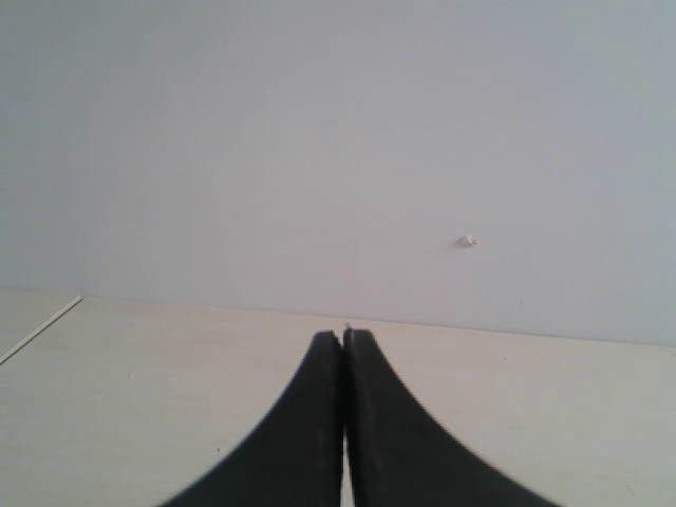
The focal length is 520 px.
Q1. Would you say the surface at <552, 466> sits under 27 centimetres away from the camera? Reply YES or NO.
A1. NO

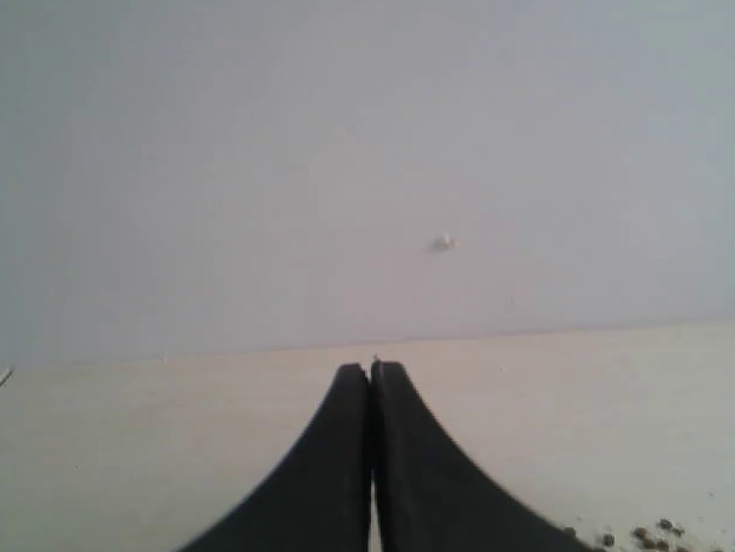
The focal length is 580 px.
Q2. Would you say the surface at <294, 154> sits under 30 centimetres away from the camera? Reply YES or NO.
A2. NO

